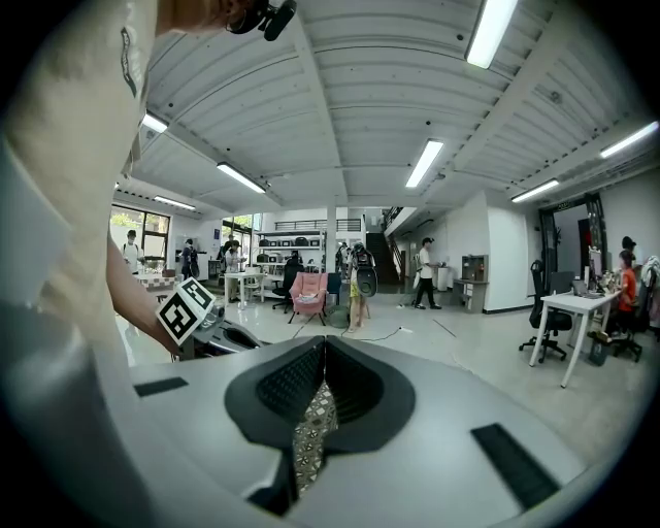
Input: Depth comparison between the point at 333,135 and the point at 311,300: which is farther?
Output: the point at 311,300
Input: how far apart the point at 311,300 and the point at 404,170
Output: approximately 2.98 m
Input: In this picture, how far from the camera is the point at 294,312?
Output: approximately 2.77 m
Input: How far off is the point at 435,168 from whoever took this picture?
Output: approximately 2.34 m
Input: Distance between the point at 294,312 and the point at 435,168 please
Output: approximately 3.80 m
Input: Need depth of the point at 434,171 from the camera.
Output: approximately 2.45 m
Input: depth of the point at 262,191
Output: approximately 2.87 m
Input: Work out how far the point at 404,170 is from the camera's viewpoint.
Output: approximately 2.59 m
